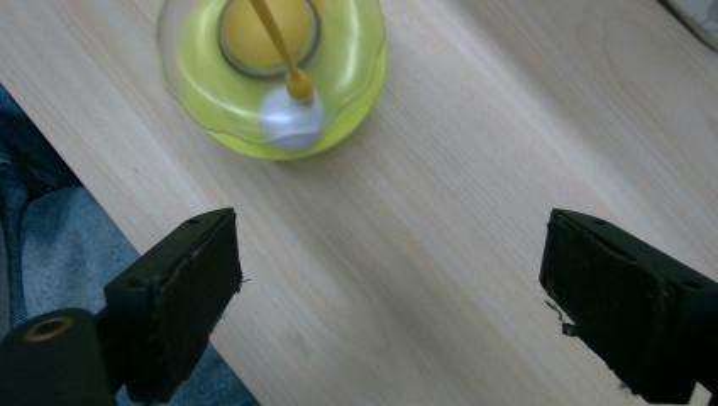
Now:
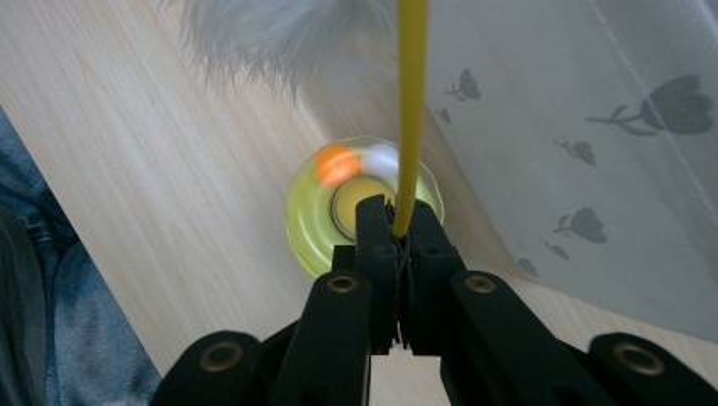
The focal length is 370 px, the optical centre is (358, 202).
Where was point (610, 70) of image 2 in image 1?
out of view
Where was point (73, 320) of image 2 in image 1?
[49, 259]
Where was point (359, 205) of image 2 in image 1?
moved
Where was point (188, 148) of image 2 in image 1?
out of view
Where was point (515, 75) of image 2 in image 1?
out of view
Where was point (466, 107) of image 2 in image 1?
out of view
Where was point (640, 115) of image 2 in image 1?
out of view
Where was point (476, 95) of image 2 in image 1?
out of view
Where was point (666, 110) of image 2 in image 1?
out of view
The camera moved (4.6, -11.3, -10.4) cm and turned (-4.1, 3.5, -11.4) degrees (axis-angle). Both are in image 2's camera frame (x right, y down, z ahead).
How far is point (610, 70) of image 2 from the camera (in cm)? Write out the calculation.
Match in image 1: out of view, so can't triangulate
Depth: about 12.5 cm
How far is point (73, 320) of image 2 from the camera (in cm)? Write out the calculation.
Match in image 1: (49, 259)
Lens distortion: small
With the camera's turn undone = (49, 259) rotated by (4.1, -3.5, 11.4) degrees = (7, 167)
Shift in y = 167 - 320 = -153 px
Pixels from centre = 167 - 202 = -35 px
Depth = (focal length * move down - pixels from centre * move ahead) / shift = (370 * (-11.3) - (-35) * (-10.4)) / (-153) = (-4181 - 364) / (-153) = -4545 / (-153) = 29.7 cm
